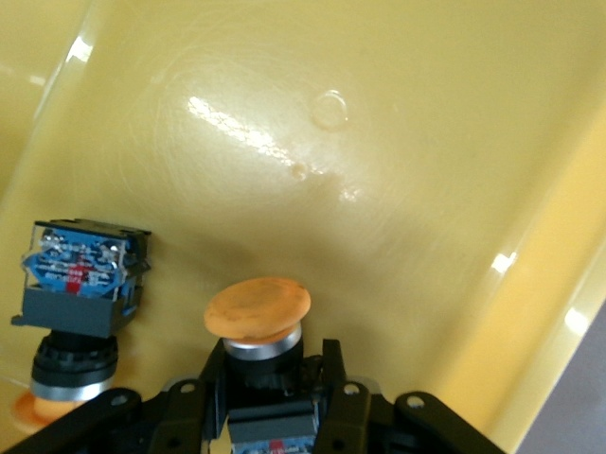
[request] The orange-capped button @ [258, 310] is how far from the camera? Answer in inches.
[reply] 5.1
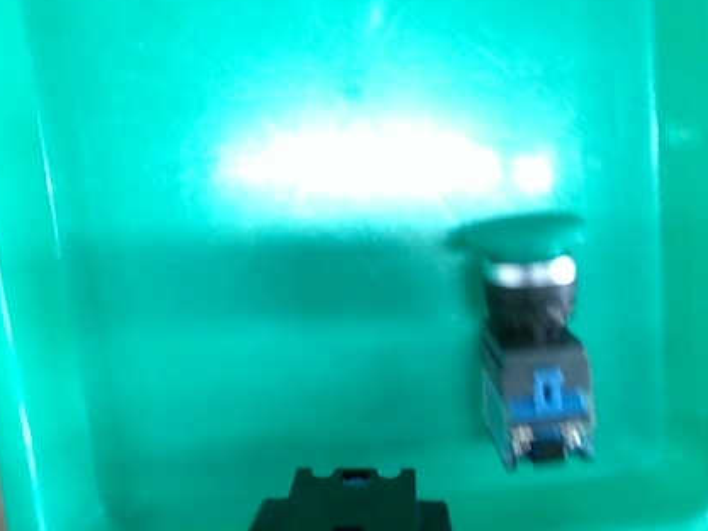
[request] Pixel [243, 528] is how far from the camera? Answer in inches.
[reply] 9.4
